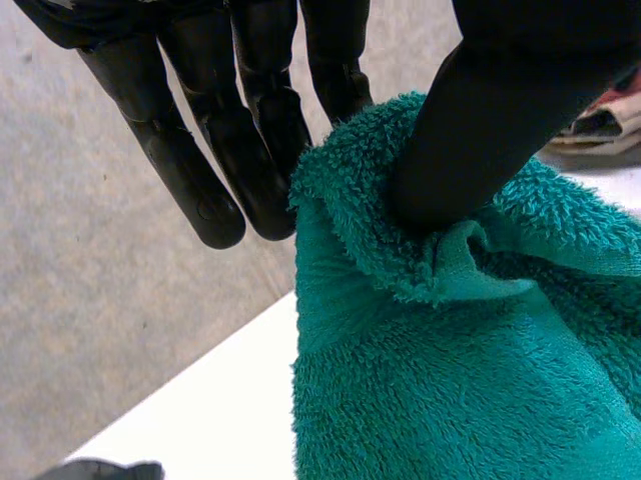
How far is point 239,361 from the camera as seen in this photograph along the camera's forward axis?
23.21 inches

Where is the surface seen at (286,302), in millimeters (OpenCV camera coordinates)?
(-61, 105, 694)

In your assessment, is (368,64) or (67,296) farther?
(368,64)

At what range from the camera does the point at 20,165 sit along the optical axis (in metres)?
0.509

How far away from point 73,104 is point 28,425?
0.449 meters

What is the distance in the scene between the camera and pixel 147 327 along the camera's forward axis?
60.8 cm

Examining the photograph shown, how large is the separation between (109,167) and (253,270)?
27.5cm

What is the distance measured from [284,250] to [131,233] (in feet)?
0.836

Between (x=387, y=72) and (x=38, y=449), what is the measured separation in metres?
0.870

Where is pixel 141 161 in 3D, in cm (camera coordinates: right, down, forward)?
(-26.7, -12.2, 58.2)

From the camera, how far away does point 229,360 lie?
1.983 feet

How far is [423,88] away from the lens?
2.794 ft

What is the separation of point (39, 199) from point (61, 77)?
167 millimetres

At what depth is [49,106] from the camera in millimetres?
518

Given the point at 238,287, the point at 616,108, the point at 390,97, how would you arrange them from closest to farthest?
the point at 616,108 → the point at 238,287 → the point at 390,97

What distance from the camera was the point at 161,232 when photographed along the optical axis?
606 millimetres

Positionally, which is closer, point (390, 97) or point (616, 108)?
point (616, 108)

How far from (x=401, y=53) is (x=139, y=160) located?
0.564 meters

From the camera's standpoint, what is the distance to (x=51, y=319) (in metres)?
0.542

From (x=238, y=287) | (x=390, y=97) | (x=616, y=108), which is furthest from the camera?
(x=390, y=97)

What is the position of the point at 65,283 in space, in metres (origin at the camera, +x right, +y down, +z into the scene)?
(-0.359, 0.057, 0.547)

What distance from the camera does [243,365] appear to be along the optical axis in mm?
575

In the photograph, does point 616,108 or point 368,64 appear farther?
point 368,64
